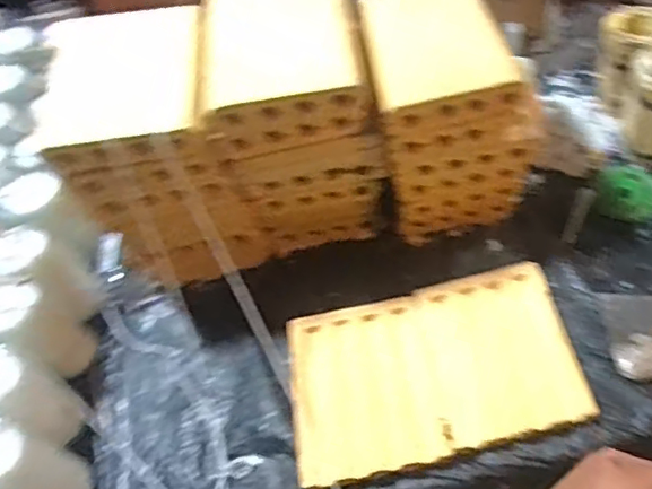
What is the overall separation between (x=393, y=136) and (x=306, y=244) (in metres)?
0.250

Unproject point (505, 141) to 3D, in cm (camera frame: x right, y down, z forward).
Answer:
(20.7, -11.9, 72.7)

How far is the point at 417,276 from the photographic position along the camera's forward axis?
84.6cm

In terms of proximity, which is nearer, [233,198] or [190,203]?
[190,203]

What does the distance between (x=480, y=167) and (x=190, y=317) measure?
1.366 feet

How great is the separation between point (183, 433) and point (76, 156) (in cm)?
32.9

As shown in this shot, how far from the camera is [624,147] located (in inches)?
34.64

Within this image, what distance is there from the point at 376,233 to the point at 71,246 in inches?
14.86

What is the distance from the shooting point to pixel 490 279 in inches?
31.37

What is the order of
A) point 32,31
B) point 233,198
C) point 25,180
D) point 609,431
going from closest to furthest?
1. point 609,431
2. point 233,198
3. point 25,180
4. point 32,31

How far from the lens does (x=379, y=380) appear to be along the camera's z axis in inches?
30.01

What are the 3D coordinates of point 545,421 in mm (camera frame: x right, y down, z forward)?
(236, 192, 684)

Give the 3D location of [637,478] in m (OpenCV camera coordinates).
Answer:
(0.124, 0.094, 0.248)

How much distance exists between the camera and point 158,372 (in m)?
0.842

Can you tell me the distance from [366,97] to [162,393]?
0.428 metres

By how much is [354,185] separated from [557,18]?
147.5 centimetres

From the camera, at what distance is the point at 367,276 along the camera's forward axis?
865 mm

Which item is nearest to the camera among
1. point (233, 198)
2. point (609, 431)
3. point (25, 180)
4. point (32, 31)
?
point (609, 431)

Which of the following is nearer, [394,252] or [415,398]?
[415,398]

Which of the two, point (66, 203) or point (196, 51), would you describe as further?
point (66, 203)

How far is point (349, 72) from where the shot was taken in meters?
0.664

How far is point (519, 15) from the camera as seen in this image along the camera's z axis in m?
1.937

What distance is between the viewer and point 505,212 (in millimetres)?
854
